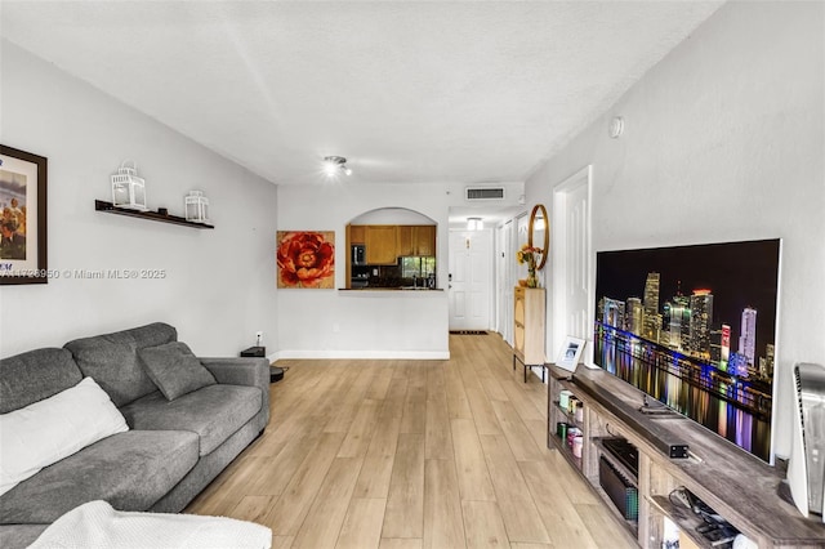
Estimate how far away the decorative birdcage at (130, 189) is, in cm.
266.8
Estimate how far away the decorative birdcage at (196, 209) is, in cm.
344.9
